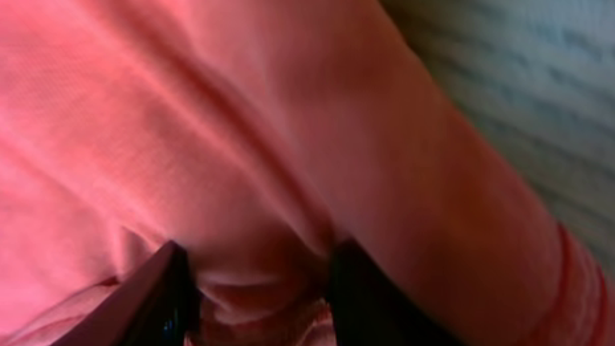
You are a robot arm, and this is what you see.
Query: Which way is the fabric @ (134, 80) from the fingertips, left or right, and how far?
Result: The side offset from the fingertips to the fabric @ (134, 80) works out to 33 millimeters left.
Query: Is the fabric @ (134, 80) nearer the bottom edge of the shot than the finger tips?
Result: No.
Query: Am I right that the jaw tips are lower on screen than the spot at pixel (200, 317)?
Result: No.
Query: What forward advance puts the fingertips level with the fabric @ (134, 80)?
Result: Depth-wise, along the approach, the fabric @ (134, 80) lies in front of the fingers by 36 millimeters.
